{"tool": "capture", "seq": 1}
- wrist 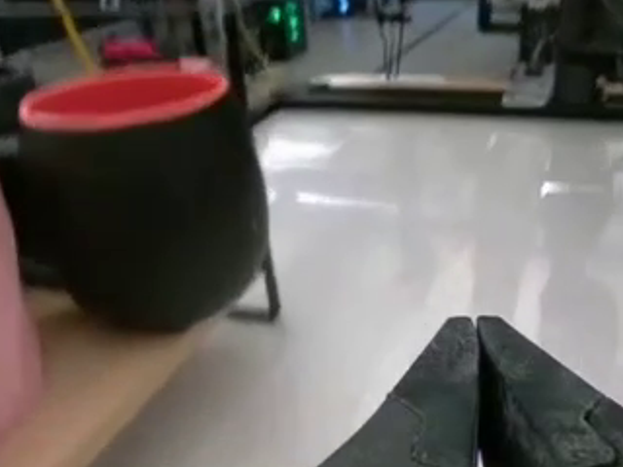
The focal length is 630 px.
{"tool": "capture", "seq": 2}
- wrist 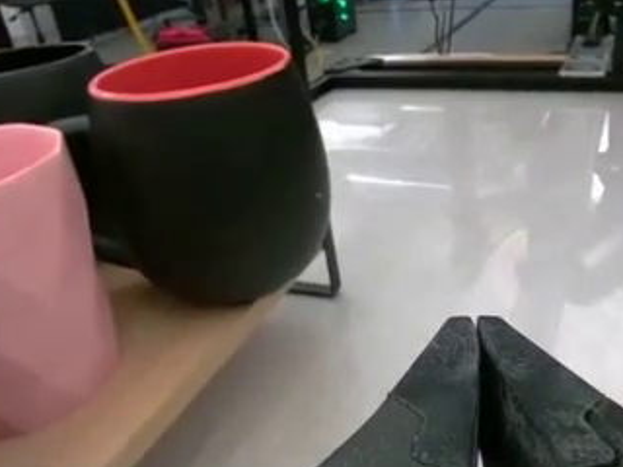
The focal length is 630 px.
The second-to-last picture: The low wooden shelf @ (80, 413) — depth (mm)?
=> 266
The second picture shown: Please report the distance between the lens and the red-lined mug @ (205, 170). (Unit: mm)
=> 263
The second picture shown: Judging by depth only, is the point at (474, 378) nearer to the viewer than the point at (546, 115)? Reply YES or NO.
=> YES
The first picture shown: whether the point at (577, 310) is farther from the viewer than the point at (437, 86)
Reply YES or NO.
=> NO
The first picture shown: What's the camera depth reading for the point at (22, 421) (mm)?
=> 267
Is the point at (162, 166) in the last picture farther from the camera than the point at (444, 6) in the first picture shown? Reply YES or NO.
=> NO
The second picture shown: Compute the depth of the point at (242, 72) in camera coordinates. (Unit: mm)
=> 308
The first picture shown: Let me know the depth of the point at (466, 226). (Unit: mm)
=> 468
